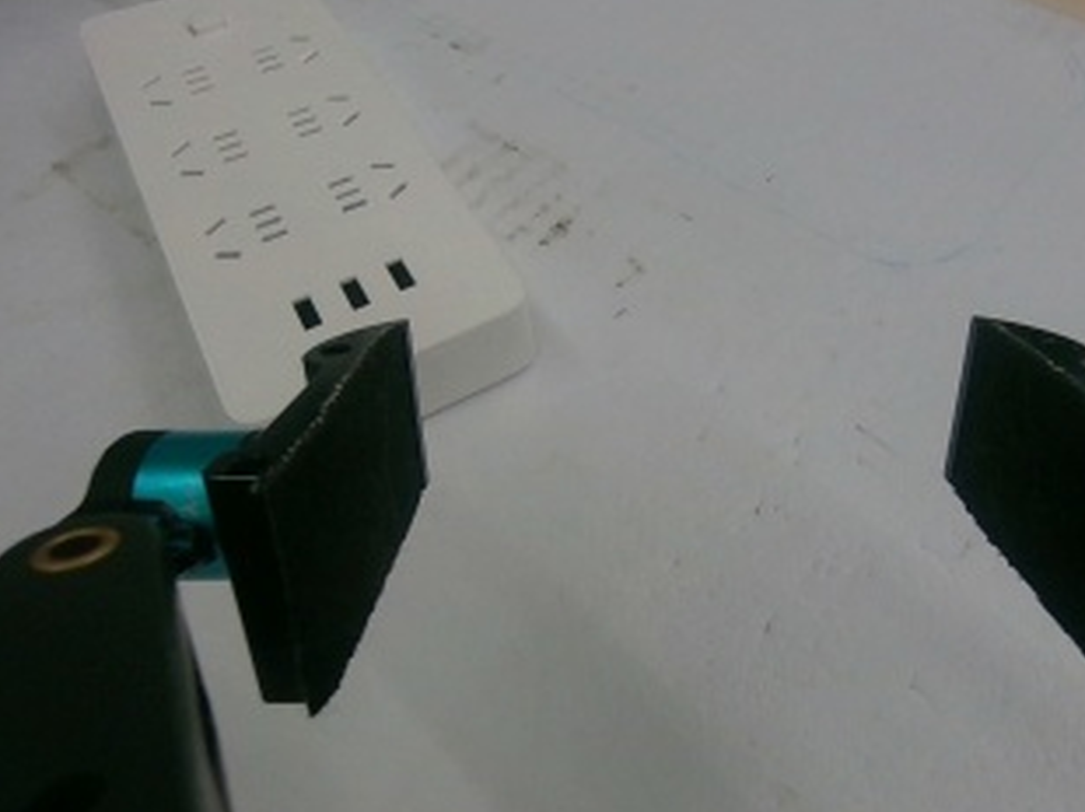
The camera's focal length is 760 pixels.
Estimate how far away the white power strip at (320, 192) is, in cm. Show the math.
Real span ≈ 8.5 cm
Endpoints: (164, 253), (425, 152)
Span in pixels = √((425 − 164)² + (253 − 152)²) = 280 px
Distance from the camera = focal length × real span ÷ span in pixels = 760 × 8.5 ÷ 280 = 23.1 cm
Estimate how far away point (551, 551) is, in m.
0.206
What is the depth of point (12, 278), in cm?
25.7
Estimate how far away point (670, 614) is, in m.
0.197
